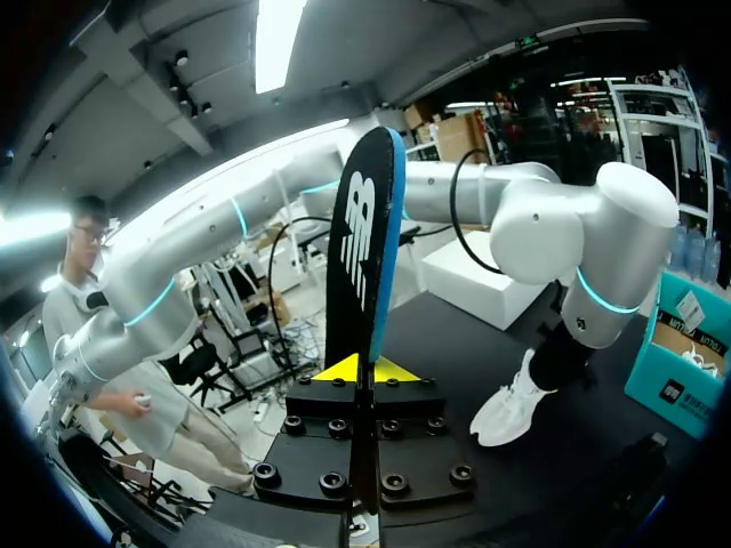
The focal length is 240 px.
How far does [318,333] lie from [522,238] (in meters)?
2.283

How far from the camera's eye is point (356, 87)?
170.17 inches

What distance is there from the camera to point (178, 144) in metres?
3.050

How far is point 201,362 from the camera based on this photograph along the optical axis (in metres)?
1.698

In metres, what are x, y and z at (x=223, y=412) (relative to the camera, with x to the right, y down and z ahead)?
(-1.276, 1.270, 1.583)

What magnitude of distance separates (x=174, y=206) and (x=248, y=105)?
244.1 cm

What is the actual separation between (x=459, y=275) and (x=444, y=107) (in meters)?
5.174

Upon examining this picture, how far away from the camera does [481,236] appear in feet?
2.863

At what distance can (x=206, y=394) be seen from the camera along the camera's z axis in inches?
67.53

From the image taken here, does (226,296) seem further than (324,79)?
No

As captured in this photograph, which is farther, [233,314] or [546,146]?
[546,146]

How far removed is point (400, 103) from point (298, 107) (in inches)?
87.23

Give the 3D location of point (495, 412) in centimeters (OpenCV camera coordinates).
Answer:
(23.3, 26.2, 34.0)

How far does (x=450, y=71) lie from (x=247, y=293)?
5.485 metres

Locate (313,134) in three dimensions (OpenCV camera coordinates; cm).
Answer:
(-110.1, -276.1, 431.2)

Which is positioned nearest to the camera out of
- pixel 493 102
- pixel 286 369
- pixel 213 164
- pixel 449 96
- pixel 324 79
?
pixel 286 369

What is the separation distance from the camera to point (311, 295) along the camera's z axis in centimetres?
339.5

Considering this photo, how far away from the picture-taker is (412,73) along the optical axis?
3278 millimetres

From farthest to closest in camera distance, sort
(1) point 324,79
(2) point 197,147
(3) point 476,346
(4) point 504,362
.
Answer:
(1) point 324,79
(2) point 197,147
(3) point 476,346
(4) point 504,362

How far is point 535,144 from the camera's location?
10.927ft

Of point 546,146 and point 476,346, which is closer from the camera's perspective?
point 476,346

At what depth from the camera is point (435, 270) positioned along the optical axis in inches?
31.51

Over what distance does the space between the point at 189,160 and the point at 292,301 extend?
3.657 metres
